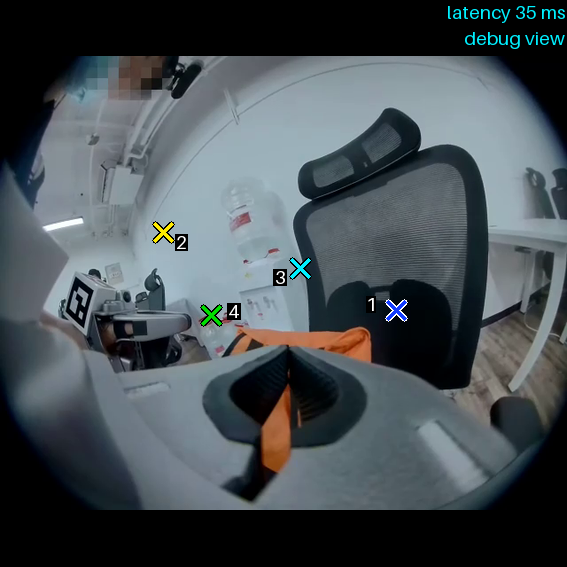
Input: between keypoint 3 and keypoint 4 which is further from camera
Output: keypoint 4
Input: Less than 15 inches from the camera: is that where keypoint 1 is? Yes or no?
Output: yes
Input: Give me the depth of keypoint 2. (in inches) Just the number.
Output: 60
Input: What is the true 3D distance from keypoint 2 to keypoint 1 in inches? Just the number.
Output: 100
